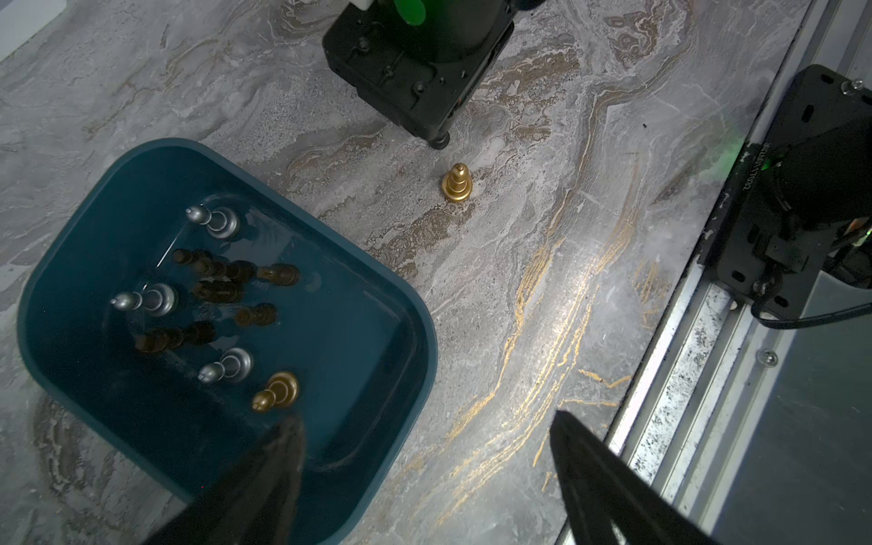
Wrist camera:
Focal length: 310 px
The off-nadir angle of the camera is 4°.
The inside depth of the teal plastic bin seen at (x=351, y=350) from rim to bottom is 0.063 meters.
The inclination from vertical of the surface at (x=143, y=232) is 5°.
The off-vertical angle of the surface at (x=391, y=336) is 86°.
